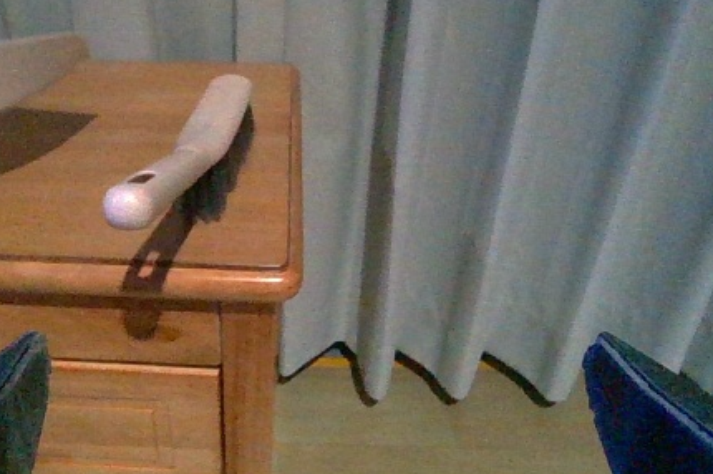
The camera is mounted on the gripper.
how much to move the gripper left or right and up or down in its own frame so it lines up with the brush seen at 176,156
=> 6.0 cm left, 10.5 cm down
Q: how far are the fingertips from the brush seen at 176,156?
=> roughly 31.5 cm
